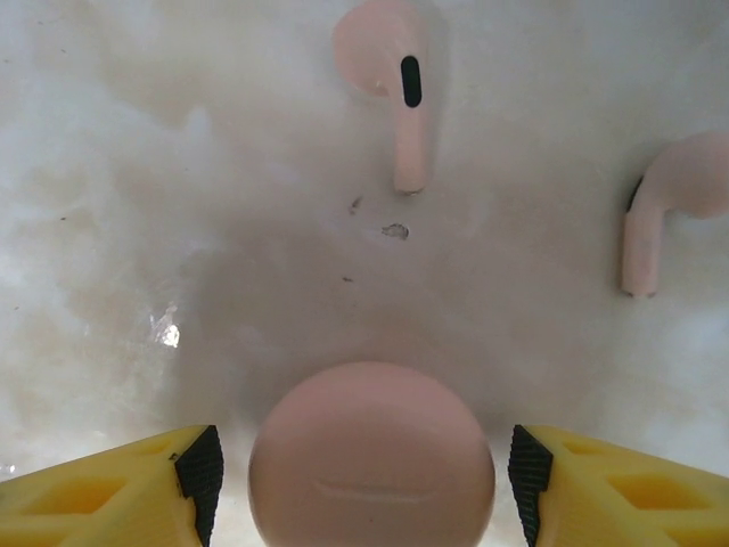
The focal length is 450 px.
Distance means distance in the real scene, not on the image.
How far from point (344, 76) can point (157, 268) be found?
0.177 feet

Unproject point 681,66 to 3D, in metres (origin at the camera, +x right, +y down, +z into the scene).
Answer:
(0.060, -0.040, 0.084)

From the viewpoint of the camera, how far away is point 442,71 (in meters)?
0.085

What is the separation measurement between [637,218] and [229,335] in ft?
0.284

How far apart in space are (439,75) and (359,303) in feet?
0.156

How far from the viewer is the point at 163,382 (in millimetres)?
99

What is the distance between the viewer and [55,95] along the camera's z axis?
8.6cm

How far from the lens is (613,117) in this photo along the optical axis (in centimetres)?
8.6

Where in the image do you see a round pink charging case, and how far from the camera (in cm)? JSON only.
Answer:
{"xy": [371, 456], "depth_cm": 8.2}

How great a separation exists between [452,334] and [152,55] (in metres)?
0.081

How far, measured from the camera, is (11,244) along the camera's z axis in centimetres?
9.2

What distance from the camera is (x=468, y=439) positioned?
84 mm

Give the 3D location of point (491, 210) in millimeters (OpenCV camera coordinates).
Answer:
(26, -14, 90)

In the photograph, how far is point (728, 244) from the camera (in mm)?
92

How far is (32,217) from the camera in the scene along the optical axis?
9.1cm
